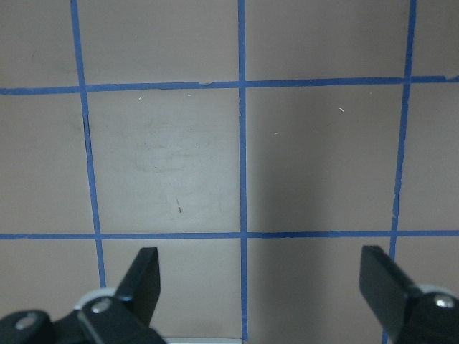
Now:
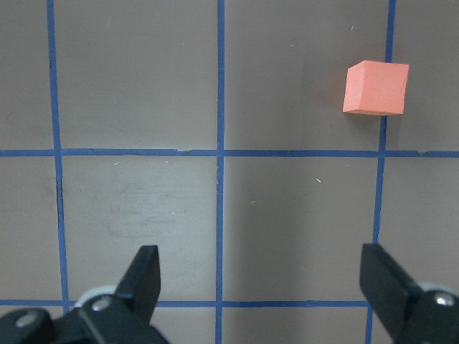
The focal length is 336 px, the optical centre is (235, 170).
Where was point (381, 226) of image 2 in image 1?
[405, 155]
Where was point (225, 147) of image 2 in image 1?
[247, 79]
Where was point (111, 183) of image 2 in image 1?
[136, 118]
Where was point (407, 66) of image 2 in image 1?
out of view
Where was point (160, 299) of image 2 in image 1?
[187, 231]
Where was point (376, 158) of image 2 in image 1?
[401, 85]
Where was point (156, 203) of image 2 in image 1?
[180, 137]
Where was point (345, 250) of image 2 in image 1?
[368, 180]
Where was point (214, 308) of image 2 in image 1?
[239, 239]
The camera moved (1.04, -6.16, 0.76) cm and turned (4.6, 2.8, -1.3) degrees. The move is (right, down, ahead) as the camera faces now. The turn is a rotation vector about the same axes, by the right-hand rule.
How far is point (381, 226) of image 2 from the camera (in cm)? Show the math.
Match in image 1: (405, 155)
Lens distortion: small
Corrected for the turn = (405, 155) rotated by (-4.6, -2.8, 1.3) degrees = (385, 186)
Disparity in y = 186 - 226 = -40 px
Pixels from centre = 186 - 170 = 16 px
Depth = (focal length * move down - pixels from centre * move ahead) / disparity = (336 * (-6.16) - 16 * 0.76) / (-40) = (-2069.76 - 12.16) / (-40) = -2081.92 / (-40) = 52.0 cm
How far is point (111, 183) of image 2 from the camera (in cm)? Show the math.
Match in image 1: (136, 118)
Lens distortion: small
Corrected for the turn = (136, 118) rotated by (-4.6, -2.8, 1.3) degrees = (120, 142)
Disparity in y = 142 - 183 = -41 px
Pixels from centre = 142 - 170 = -28 px
Depth = (focal length * move down - pixels from centre * move ahead) / disparity = (336 * (-6.16) - (-28) * 0.76) / (-41) = (-2069.76 - (-21.28)) / (-41) = -2048.48 / (-41) = 50.0 cm
